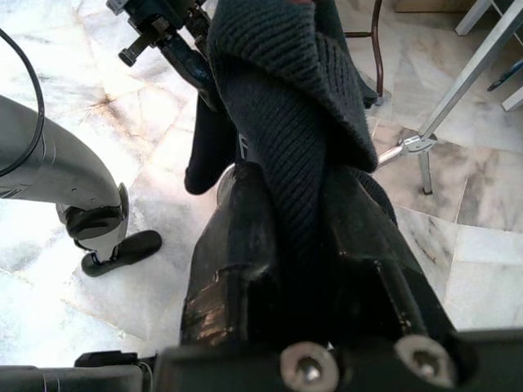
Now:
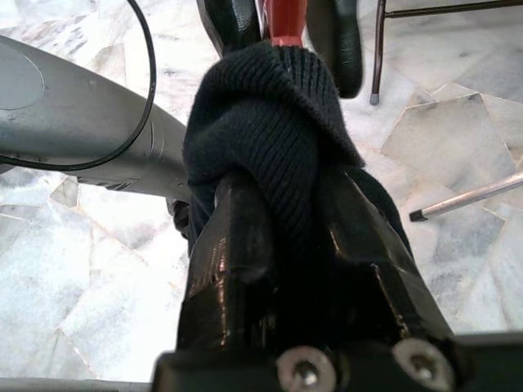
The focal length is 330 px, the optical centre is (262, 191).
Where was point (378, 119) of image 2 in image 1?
hidden
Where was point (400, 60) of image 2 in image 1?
hidden
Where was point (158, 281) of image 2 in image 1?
[48, 300]
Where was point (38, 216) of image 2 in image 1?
out of view
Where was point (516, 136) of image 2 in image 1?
hidden
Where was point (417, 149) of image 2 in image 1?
hidden
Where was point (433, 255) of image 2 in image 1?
hidden
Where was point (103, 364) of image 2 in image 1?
out of view
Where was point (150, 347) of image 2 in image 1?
hidden
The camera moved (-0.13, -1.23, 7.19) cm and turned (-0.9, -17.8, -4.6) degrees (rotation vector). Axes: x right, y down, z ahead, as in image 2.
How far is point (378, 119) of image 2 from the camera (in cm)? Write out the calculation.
Match in image 1: hidden, so can't triangulate
Estimated depth: about 95.8 cm
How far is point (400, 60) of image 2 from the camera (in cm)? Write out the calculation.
Match in image 1: hidden, so can't triangulate
Estimated depth: about 103.3 cm
